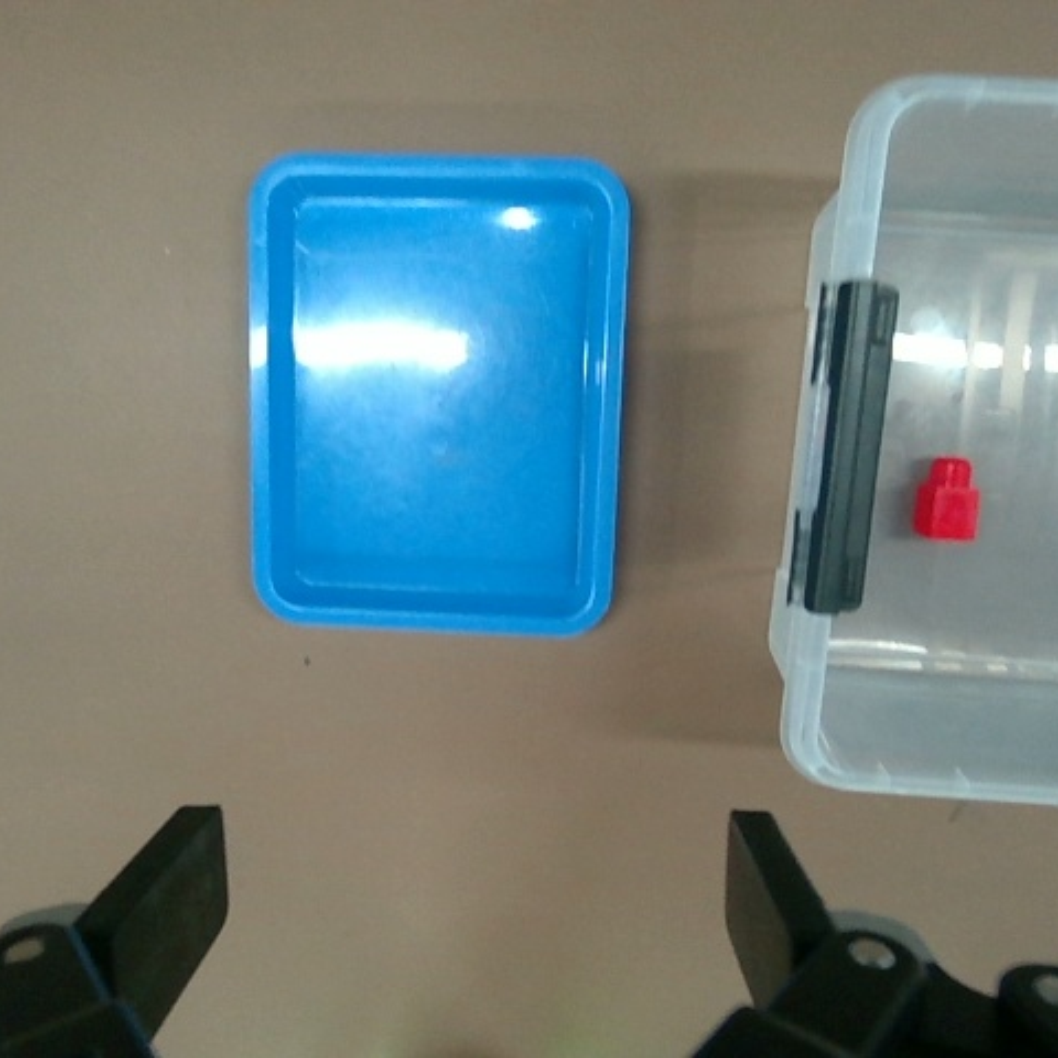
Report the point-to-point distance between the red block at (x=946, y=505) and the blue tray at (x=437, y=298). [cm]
38.8 cm
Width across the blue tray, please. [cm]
26.3 cm
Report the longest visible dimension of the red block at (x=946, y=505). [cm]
5.7 cm
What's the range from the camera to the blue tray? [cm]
62.0 cm
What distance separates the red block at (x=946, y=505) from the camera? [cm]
58.9 cm
